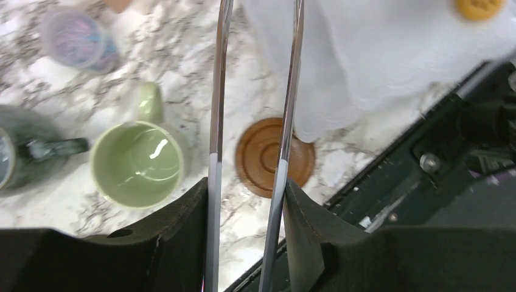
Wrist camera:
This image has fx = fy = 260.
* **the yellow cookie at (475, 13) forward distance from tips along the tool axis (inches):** 5.9
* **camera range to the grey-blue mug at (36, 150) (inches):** 9.9
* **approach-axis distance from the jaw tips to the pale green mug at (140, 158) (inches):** 4.5
